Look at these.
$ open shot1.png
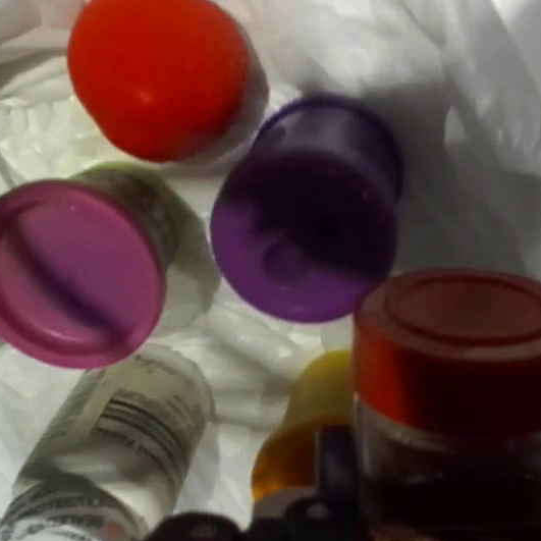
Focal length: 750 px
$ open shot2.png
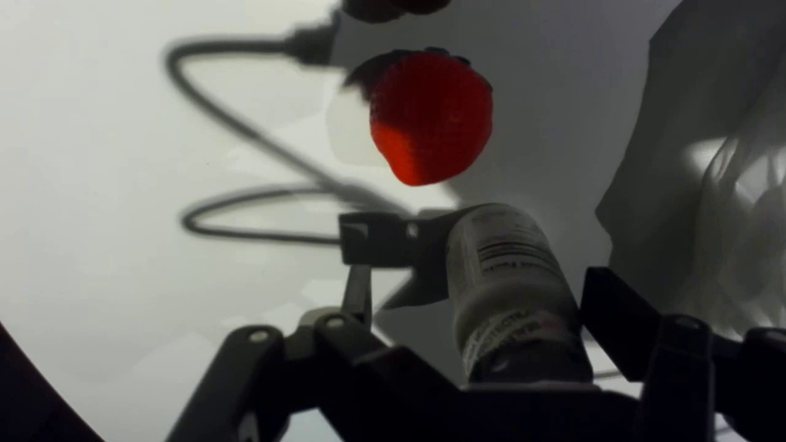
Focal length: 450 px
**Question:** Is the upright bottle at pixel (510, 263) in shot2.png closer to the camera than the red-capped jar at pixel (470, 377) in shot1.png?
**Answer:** no

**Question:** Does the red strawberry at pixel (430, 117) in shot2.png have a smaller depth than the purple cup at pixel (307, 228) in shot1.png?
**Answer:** yes

